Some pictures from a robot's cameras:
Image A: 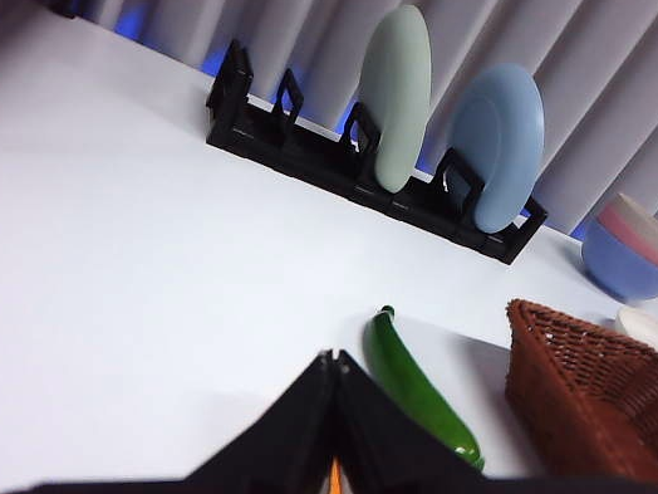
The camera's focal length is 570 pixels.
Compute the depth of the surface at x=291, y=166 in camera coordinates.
60.8 cm
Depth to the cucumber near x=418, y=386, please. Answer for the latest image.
35.3 cm
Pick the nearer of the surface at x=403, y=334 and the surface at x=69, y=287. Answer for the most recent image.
the surface at x=69, y=287
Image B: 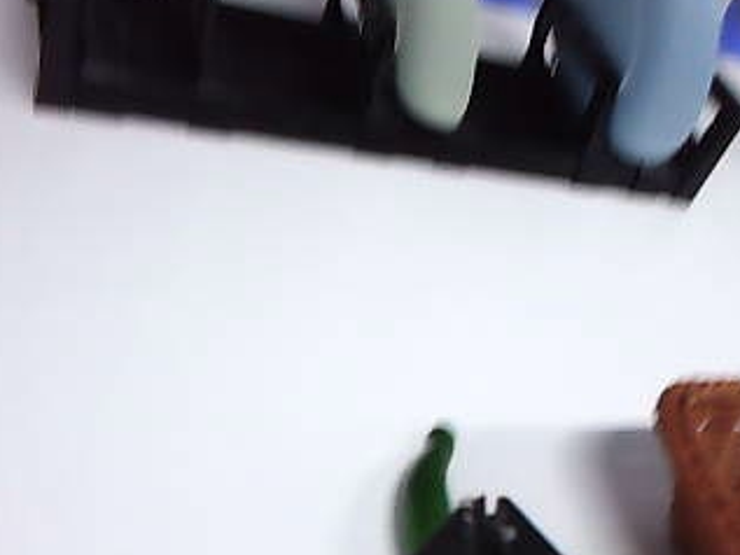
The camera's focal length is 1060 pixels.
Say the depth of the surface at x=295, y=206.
55.5 cm
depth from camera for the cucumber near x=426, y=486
41.8 cm
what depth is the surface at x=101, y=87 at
54.5 cm
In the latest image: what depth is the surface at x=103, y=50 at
56.3 cm
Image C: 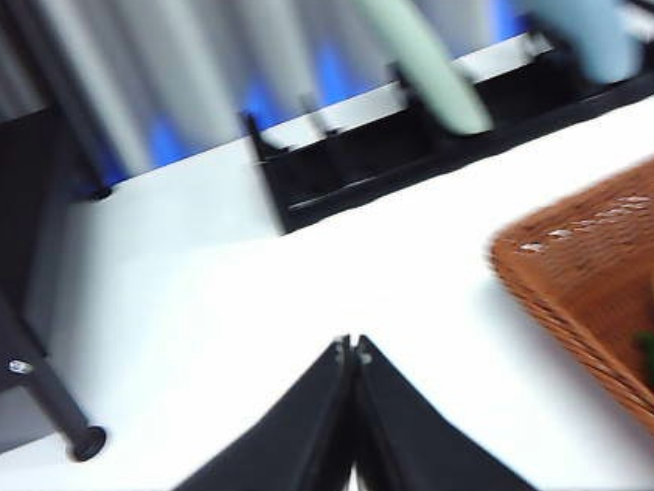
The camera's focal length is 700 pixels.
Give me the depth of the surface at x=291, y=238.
65.7 cm
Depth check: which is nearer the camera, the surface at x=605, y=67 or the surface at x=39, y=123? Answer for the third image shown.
the surface at x=605, y=67
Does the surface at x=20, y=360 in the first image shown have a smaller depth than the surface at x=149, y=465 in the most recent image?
yes
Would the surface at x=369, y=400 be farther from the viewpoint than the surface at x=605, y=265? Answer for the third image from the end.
no
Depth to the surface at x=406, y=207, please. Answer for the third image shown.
64.7 cm
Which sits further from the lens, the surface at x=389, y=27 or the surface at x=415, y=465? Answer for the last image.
the surface at x=389, y=27
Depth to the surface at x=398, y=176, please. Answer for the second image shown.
60.8 cm
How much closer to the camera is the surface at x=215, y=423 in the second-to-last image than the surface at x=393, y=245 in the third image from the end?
16.9 cm
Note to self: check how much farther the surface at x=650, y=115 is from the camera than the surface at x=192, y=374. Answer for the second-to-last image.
16.8 cm
